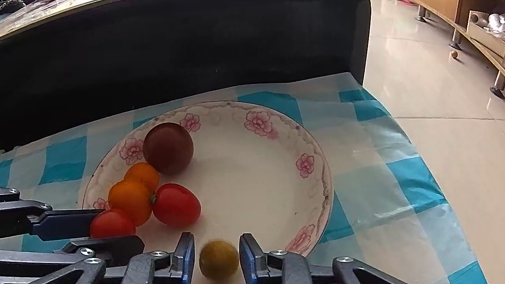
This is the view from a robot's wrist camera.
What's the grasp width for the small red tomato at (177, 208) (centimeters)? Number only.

3.3

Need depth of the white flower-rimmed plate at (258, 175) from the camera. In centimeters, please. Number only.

23.2

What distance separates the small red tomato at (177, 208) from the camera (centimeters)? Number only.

20.3

